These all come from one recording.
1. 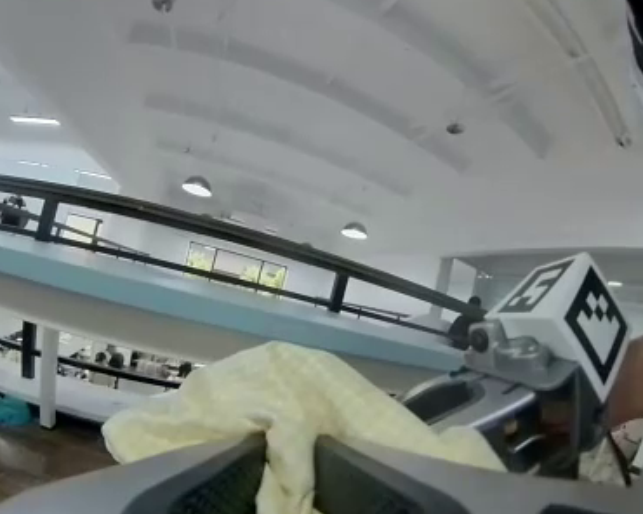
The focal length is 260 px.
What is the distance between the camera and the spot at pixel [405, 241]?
Maybe 5.81 metres.
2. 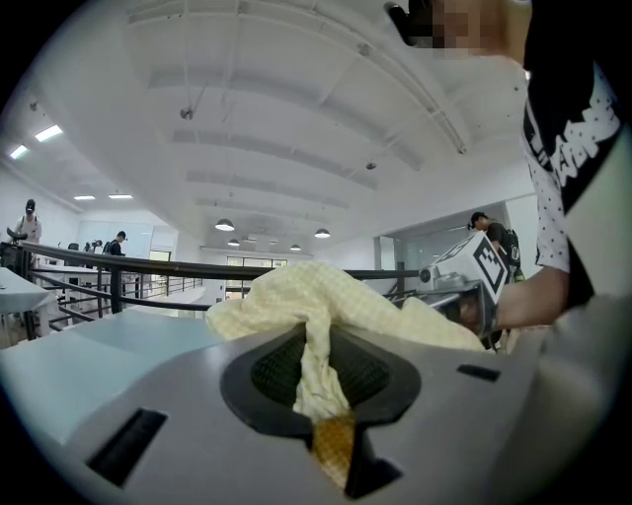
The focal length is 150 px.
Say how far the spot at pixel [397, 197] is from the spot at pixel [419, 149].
About 1.44 metres, straight-line.
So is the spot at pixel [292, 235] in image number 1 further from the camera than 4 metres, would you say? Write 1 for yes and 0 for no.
1
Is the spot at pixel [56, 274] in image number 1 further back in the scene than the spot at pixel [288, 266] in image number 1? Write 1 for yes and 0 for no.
0
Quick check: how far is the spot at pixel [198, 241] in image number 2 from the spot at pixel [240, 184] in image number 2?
About 3.66 metres.
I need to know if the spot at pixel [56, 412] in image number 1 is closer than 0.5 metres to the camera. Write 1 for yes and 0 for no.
0
